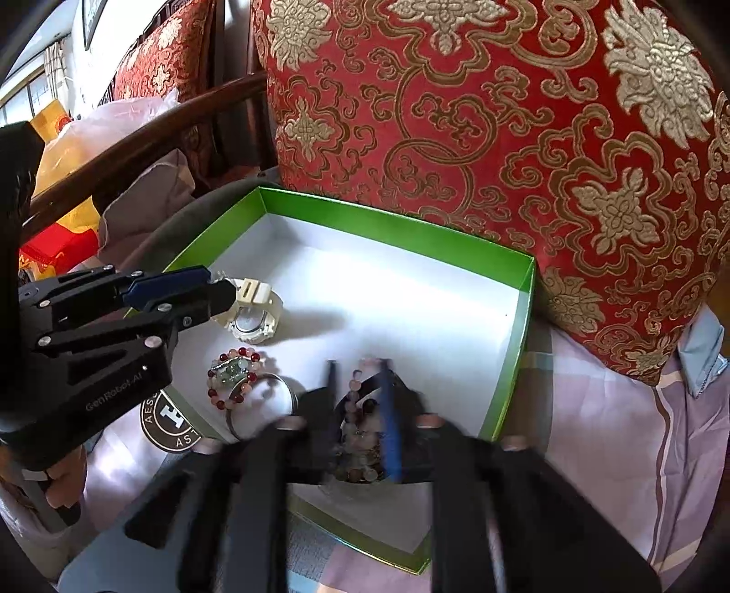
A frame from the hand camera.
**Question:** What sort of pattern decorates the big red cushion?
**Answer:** Gold flowers and swirling scrolls

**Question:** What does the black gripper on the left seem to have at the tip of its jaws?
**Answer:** A cream-coloured item that looks like a watch

**Question:** Compare the green box near [511, 365] with the point at [327, 176]: which one is closer to the camera?
**Answer:** the green box near [511, 365]

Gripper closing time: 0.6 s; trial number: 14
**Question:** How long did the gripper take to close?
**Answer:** The gripper took 0.6 s to close.

**Question:** distance from the point at [327, 176] to the green box near [511, 365]?
**Answer:** 199mm

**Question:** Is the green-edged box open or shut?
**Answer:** The box is open, with its inside in full view.

**Question:** In this picture, how far from the camera is the point at [296, 64]?
**Answer:** 148mm

